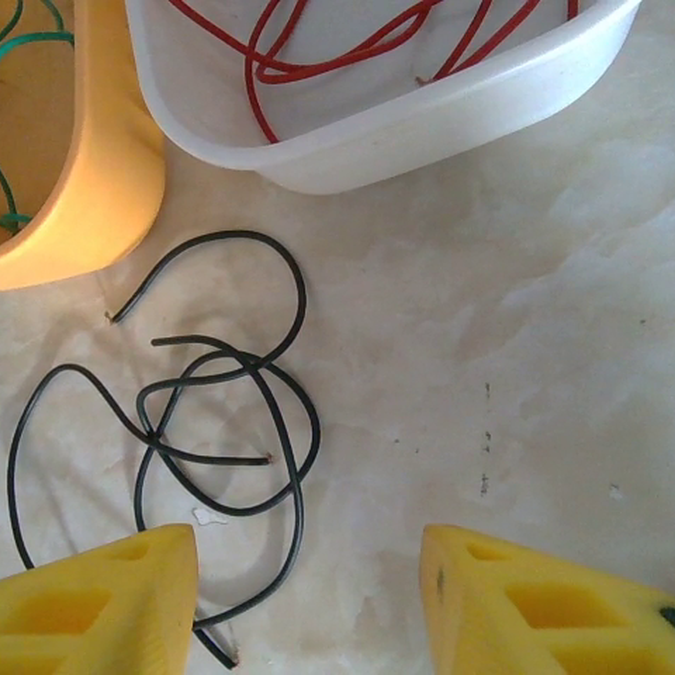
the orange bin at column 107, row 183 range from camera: 20.5 cm.
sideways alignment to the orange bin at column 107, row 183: 7.4 cm left.
